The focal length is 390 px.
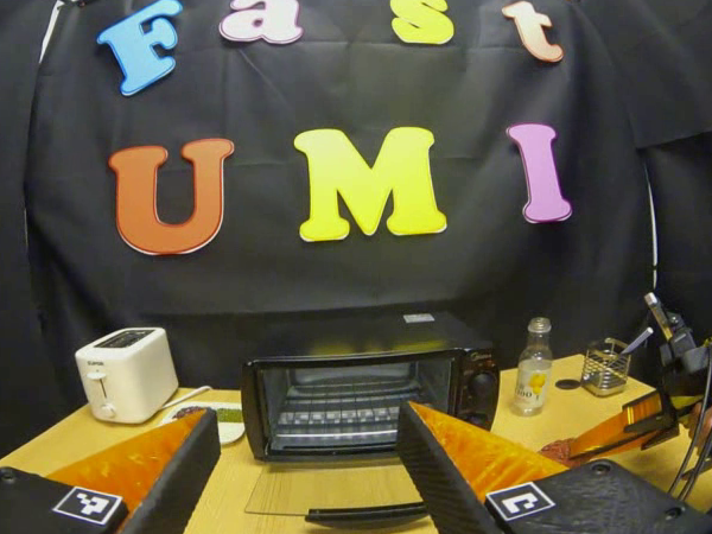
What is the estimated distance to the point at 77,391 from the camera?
738 millimetres

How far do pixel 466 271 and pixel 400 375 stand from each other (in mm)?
314

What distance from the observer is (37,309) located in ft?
2.146

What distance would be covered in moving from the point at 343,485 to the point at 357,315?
0.450 metres

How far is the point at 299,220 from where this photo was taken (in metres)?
0.803

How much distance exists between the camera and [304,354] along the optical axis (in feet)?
1.471

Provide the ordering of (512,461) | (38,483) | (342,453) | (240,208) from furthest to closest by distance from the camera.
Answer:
(240,208) → (342,453) → (512,461) → (38,483)

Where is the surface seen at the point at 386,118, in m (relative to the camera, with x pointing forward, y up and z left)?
(0.835, 0.398, -0.080)

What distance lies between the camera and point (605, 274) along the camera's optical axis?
87.0 centimetres

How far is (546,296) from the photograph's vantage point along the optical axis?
864mm

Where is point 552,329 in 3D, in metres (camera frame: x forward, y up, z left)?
(0.874, -0.184, -0.509)

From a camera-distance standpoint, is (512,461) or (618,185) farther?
(618,185)

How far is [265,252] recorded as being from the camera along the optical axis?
791mm

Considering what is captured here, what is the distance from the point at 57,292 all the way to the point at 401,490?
87.2 cm

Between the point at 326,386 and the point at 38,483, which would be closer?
the point at 38,483

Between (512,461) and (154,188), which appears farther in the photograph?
(154,188)

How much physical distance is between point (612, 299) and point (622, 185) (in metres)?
0.365

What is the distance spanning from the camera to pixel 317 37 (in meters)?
0.794

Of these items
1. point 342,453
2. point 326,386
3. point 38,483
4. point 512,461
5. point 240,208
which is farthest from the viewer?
point 240,208

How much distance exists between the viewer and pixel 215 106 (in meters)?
0.778

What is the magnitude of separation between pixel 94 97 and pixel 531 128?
3.625ft

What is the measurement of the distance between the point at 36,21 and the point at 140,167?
0.628 m

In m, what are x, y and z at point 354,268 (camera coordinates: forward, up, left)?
(0.808, -0.005, 0.003)
